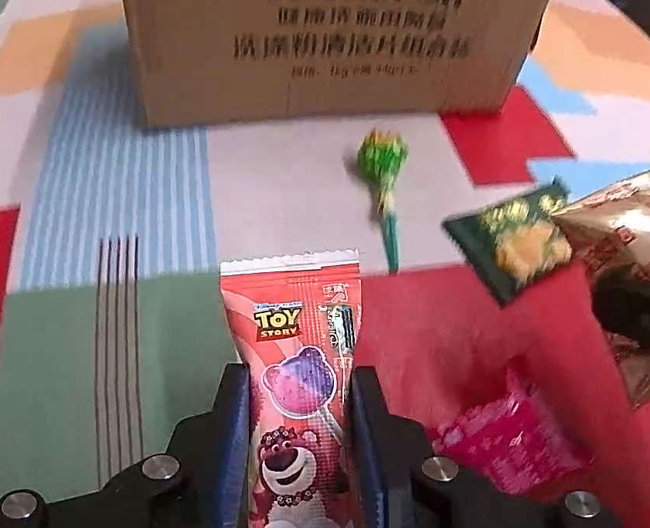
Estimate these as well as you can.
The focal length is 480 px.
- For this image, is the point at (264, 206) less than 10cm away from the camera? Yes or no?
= no
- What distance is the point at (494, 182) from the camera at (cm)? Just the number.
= 26.1
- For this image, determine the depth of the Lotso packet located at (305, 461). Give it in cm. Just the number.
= 10.7
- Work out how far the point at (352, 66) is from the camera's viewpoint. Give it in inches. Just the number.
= 9.5
